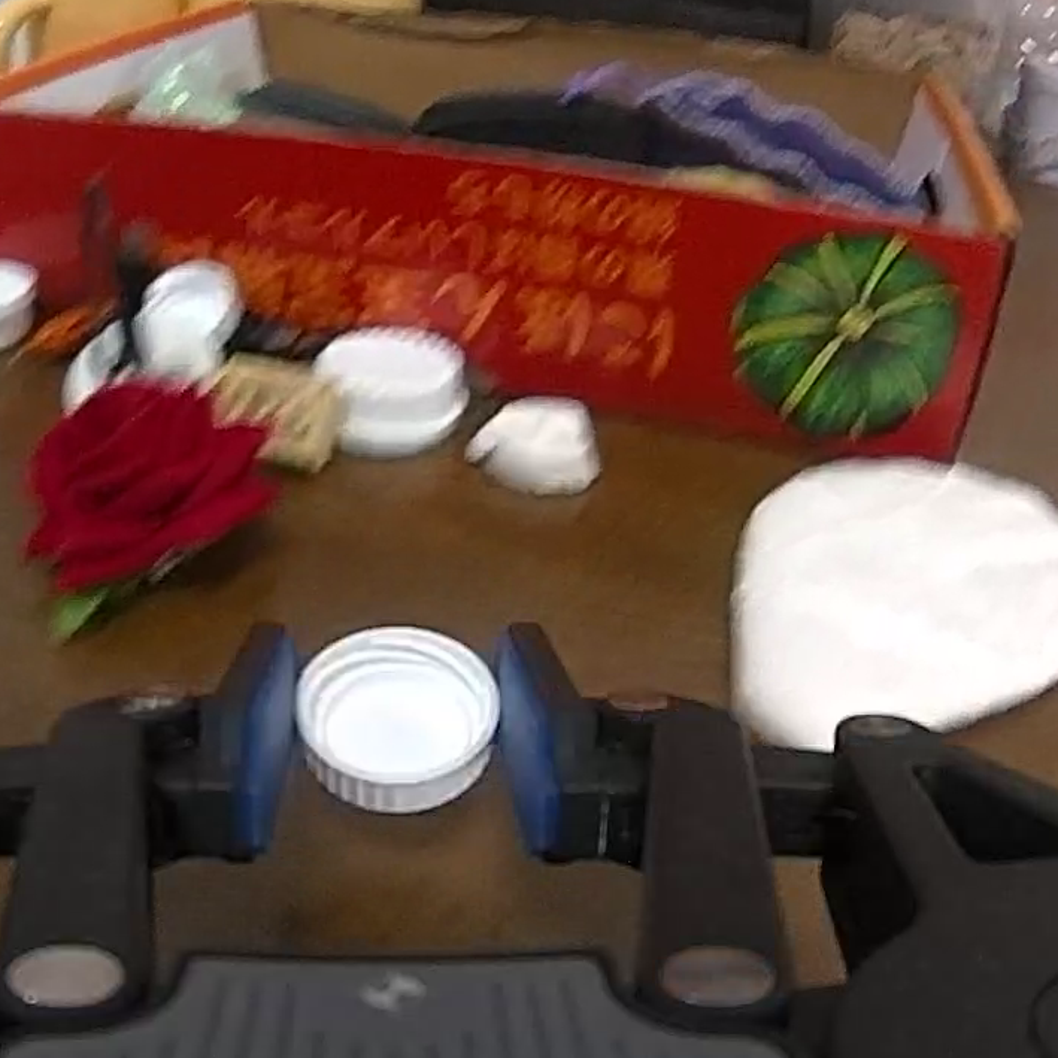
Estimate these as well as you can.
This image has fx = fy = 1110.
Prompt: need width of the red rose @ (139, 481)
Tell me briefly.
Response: Width-wise, the red rose @ (139, 481) comes in at 49 millimetres.

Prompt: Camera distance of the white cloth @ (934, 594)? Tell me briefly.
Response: The white cloth @ (934, 594) has a depth from the camera of 219 millimetres.

